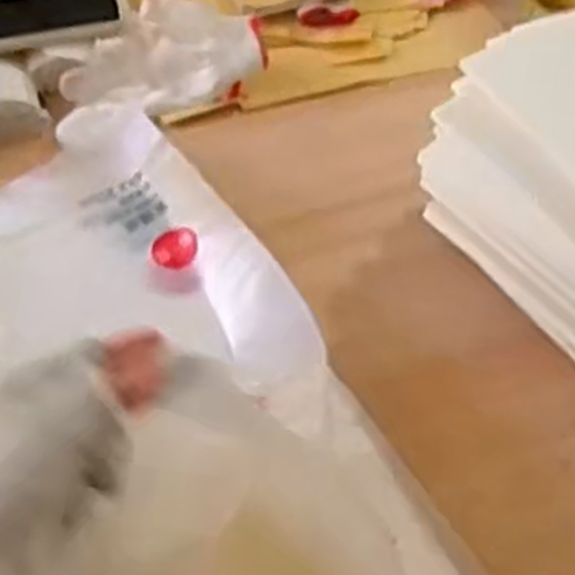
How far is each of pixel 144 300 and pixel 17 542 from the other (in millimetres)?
392

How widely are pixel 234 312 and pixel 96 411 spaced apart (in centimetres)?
35.1

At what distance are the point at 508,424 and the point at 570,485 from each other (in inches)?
2.39

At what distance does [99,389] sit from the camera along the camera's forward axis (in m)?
0.451

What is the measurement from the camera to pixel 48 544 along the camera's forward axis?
0.450 meters

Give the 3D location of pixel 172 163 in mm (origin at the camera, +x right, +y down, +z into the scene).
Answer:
(-99, -106, 877)

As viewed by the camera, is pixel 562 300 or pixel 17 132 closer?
pixel 562 300

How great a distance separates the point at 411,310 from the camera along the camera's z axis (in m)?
0.804

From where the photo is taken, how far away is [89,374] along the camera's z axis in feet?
1.492

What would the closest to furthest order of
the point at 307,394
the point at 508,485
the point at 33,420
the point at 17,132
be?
the point at 33,420
the point at 307,394
the point at 508,485
the point at 17,132

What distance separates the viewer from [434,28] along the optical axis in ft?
3.467

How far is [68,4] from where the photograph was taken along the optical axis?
100.5cm

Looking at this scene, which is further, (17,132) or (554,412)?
(17,132)

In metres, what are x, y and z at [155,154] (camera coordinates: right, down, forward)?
(-0.113, -0.115, 0.882)

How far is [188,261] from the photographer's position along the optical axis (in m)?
0.832

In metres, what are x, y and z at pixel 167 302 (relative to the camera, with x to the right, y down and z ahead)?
(-0.094, 0.011, 0.813)

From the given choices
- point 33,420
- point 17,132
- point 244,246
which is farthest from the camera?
point 17,132

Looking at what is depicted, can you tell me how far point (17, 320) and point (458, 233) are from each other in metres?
0.350

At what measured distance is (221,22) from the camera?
0.976m

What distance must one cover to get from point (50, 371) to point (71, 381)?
16mm

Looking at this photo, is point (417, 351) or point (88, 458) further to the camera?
point (417, 351)

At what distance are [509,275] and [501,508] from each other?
0.172m

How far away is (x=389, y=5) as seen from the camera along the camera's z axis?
41.68 inches
